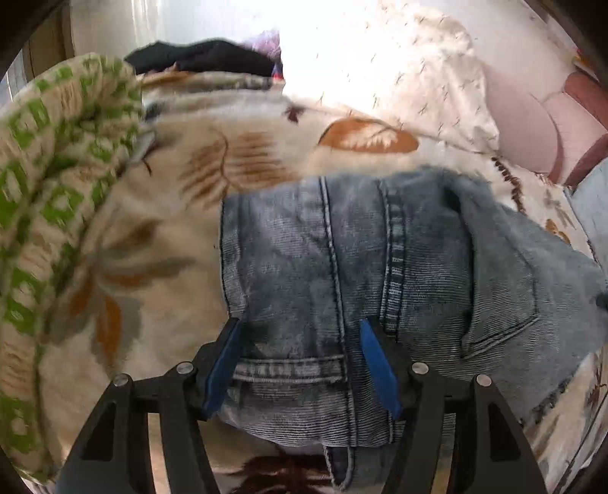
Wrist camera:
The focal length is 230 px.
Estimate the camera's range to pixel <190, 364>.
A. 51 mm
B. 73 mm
B
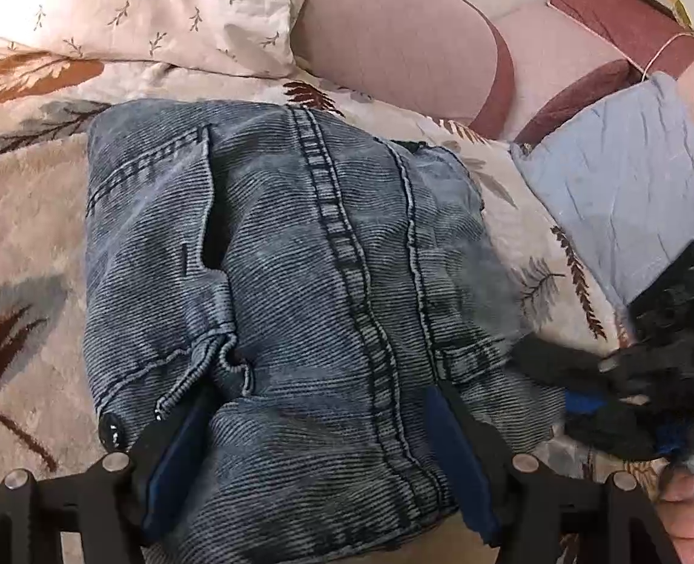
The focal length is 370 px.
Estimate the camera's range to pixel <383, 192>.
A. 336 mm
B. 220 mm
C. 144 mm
C
